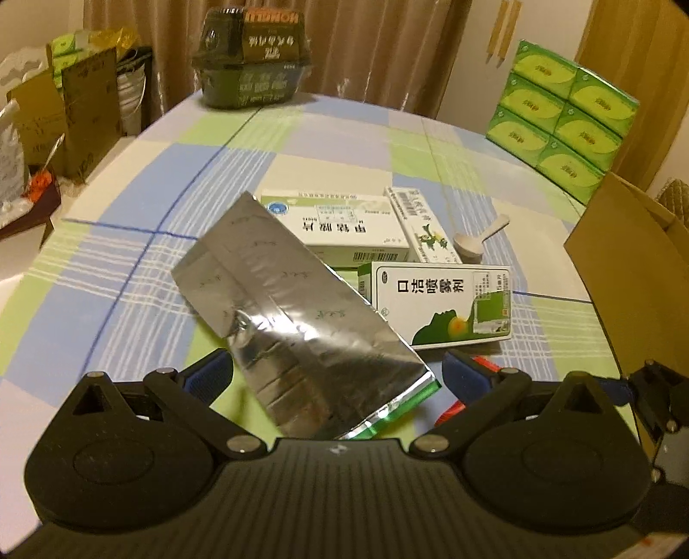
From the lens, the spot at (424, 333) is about 194 mm away.
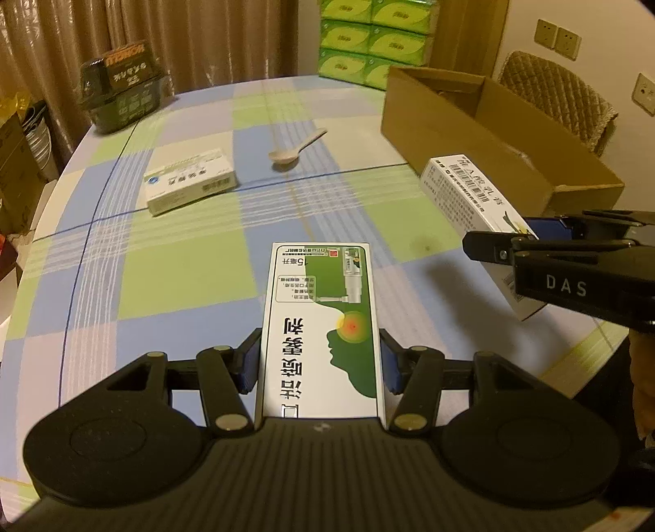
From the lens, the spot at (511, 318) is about 266 mm away.
